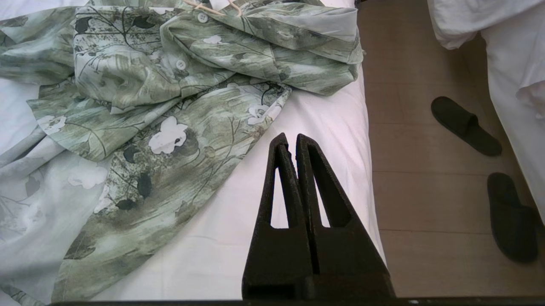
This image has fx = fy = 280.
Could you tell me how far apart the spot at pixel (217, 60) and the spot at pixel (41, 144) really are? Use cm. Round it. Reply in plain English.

Somewhere around 23cm.

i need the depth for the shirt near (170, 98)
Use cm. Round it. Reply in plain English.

Looks like 33cm.

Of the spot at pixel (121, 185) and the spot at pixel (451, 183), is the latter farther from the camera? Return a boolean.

True

